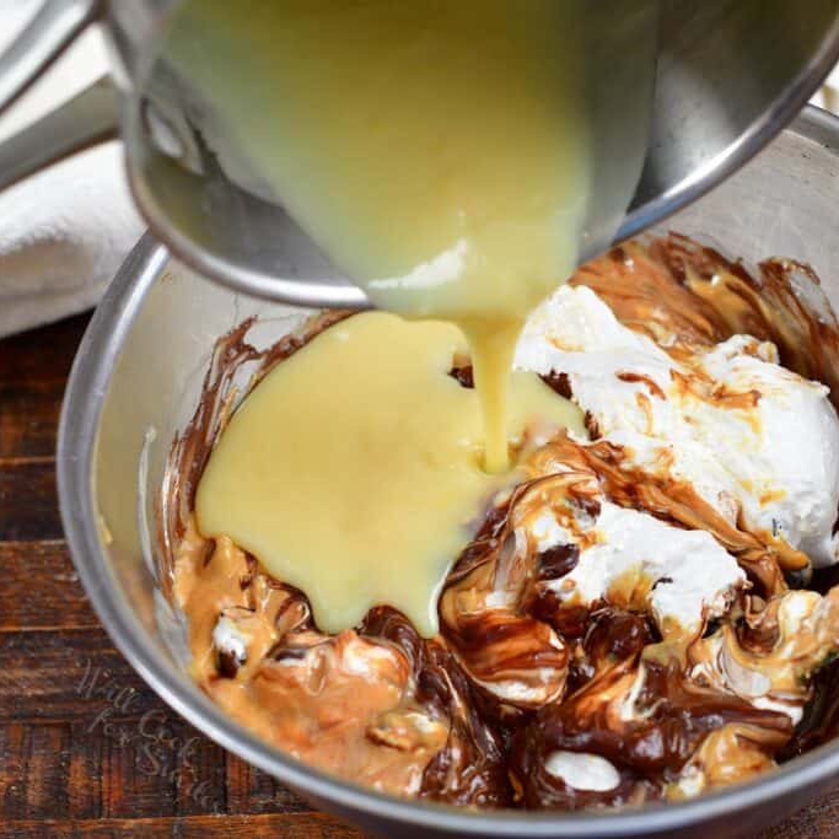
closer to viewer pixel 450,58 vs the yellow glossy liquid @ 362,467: pixel 450,58
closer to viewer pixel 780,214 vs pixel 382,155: pixel 382,155
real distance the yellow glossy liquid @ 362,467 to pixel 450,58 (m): 0.11
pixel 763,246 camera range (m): 0.47
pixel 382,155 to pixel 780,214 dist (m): 0.11
